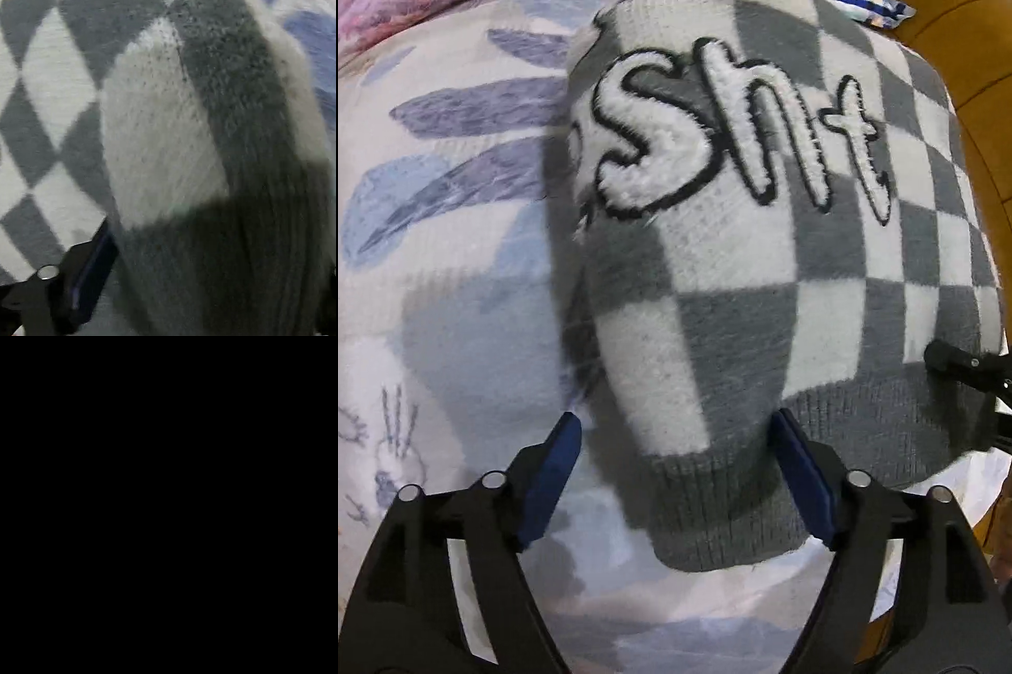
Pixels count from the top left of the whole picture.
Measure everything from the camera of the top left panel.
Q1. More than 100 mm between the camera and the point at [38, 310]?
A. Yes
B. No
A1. B. No

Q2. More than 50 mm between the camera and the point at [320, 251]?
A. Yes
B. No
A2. A. Yes

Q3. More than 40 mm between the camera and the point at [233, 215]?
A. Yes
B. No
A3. A. Yes

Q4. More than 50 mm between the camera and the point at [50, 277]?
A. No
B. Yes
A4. B. Yes

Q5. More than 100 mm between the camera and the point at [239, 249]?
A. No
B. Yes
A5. A. No

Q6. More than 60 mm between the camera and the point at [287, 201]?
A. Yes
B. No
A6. A. Yes

